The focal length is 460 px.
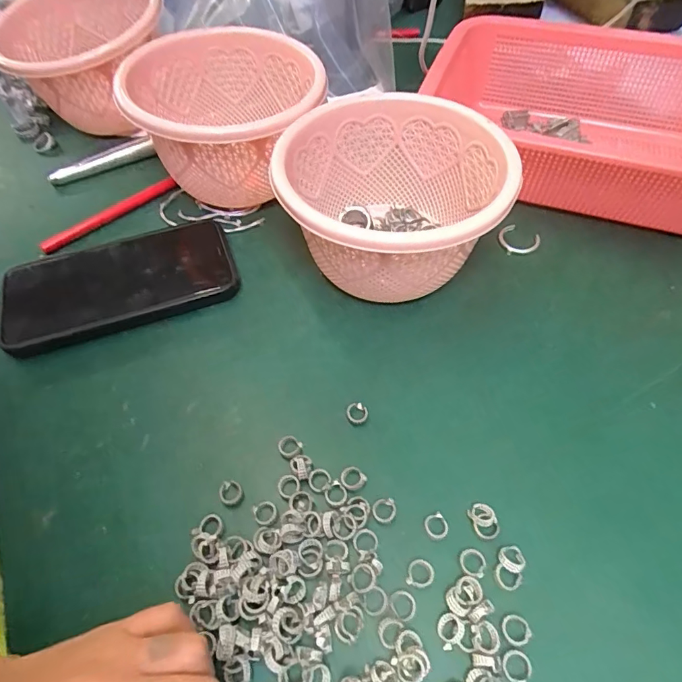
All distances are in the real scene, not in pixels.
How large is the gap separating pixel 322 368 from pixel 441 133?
189mm

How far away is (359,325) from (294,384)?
0.207 ft

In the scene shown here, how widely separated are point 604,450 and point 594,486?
0.96 inches

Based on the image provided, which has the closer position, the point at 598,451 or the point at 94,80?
the point at 598,451

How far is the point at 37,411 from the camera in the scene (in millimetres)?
287

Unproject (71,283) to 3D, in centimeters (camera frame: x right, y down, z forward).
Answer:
(-19.0, -4.1, 32.3)

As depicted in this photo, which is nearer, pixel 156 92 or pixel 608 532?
pixel 608 532

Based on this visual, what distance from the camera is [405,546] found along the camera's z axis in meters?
0.23

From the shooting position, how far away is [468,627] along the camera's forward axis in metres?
0.21

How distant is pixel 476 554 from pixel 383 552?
0.05 m

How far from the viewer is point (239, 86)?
39.9 cm

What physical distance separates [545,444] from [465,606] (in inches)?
4.11

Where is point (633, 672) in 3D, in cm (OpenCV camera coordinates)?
(13.1, 14.9, 20.7)

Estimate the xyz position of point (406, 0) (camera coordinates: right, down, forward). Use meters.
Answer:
(0.083, -0.430, 0.580)

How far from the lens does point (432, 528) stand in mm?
240

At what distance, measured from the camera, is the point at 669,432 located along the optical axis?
0.27 metres

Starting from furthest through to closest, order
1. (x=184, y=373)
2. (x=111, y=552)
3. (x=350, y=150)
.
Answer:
(x=350, y=150) > (x=184, y=373) > (x=111, y=552)

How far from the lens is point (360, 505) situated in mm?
244

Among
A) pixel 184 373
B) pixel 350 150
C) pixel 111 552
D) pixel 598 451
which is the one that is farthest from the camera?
pixel 350 150

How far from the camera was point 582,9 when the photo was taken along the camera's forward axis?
1.839 ft

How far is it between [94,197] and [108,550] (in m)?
0.30

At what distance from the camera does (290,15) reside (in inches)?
19.81

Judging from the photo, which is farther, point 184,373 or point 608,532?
point 184,373
